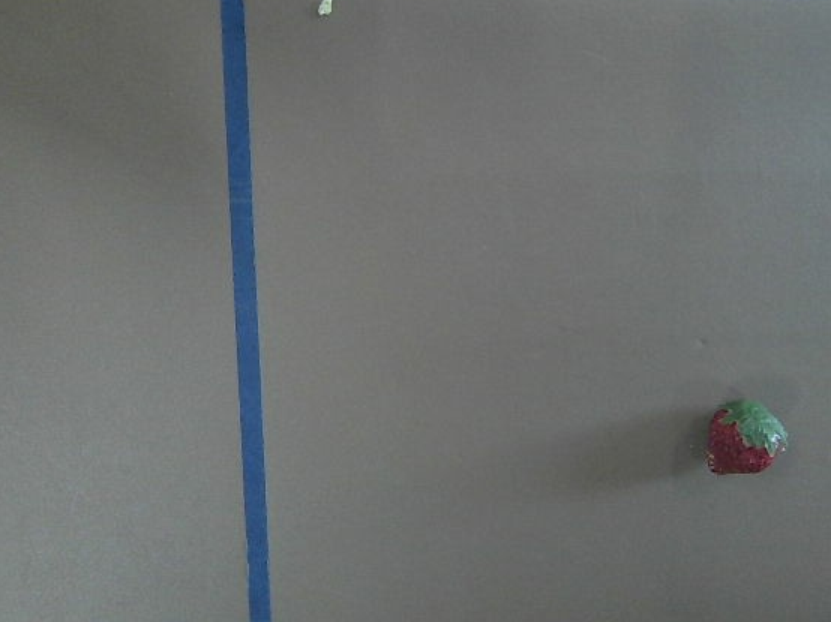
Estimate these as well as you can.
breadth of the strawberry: 33 mm
